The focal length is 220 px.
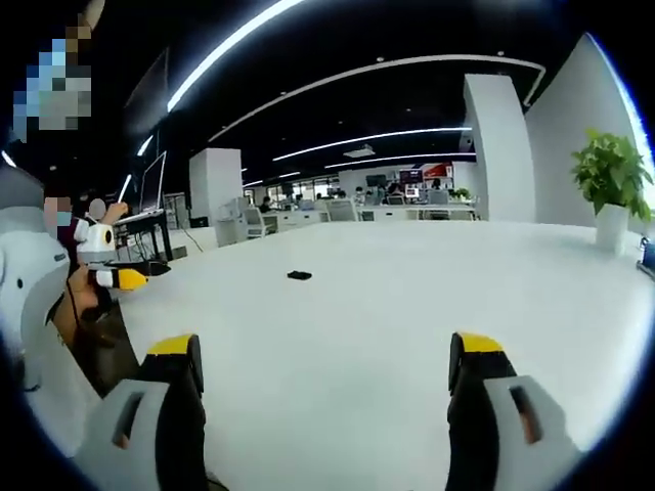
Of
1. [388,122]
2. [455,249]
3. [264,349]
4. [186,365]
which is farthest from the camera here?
[388,122]

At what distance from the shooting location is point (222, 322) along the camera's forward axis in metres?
0.221

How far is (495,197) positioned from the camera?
204.1 cm

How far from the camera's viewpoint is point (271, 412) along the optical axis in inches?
4.07

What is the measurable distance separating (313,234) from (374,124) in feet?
14.193

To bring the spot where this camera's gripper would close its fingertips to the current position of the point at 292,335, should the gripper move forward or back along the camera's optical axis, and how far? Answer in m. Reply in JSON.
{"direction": "forward", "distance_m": 0.070}

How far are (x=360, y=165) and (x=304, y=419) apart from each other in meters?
5.336

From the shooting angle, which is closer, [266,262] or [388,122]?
[266,262]

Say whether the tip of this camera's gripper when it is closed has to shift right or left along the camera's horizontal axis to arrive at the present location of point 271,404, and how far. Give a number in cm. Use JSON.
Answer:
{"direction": "left", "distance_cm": 4.8}

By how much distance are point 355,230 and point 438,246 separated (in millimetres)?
389

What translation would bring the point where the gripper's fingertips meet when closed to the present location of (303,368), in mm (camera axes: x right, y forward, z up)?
(-30, 20, -43)

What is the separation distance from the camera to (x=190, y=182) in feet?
15.188

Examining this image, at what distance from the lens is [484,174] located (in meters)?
2.148

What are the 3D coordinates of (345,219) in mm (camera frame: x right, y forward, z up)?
(236, 2775, 318)

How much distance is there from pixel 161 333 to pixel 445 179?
18.580 feet

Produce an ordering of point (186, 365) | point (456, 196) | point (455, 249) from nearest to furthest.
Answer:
point (186, 365)
point (455, 249)
point (456, 196)

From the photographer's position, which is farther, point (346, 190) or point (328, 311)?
point (346, 190)

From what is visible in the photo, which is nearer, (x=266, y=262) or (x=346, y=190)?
(x=266, y=262)

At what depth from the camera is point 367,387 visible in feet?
0.404

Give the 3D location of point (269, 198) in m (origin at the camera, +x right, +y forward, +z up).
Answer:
(-1.447, 5.217, 1.134)

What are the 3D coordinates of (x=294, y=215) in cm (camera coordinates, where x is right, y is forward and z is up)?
(-50.8, 328.4, 44.2)

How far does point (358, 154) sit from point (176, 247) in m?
4.293

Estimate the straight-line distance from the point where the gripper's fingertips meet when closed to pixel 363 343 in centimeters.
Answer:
6.1

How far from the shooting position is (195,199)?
4605mm

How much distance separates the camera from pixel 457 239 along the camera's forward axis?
524 millimetres

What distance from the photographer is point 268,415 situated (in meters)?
0.101

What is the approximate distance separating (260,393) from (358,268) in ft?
0.937
